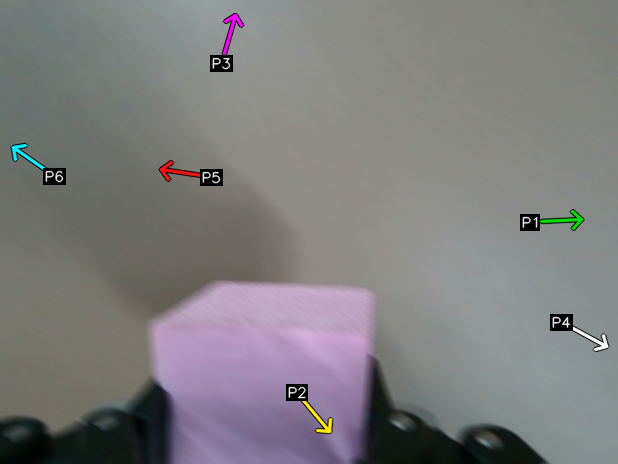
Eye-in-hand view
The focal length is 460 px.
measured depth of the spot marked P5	240 millimetres
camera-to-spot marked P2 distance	123 millimetres
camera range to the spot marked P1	248 millimetres
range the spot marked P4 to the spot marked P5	261 millimetres
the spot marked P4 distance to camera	255 millimetres
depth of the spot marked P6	237 millimetres
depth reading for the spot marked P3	232 millimetres
